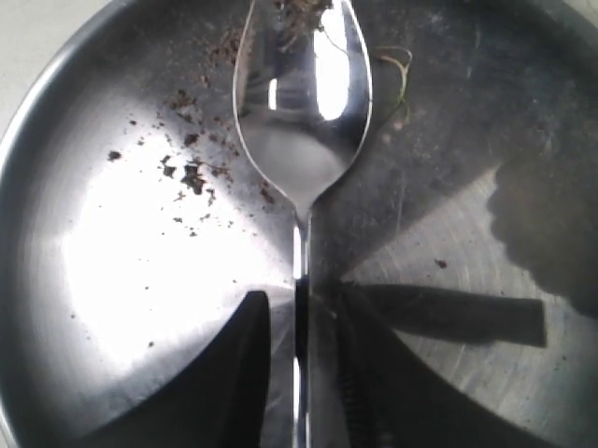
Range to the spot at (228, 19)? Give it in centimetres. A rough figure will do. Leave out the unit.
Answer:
13
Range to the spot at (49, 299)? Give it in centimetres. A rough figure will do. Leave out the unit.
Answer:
15
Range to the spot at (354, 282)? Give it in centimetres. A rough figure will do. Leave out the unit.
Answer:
14
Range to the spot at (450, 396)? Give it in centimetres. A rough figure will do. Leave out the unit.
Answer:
7
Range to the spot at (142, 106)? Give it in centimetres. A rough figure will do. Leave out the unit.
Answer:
14
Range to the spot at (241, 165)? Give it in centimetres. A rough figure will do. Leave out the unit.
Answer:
14
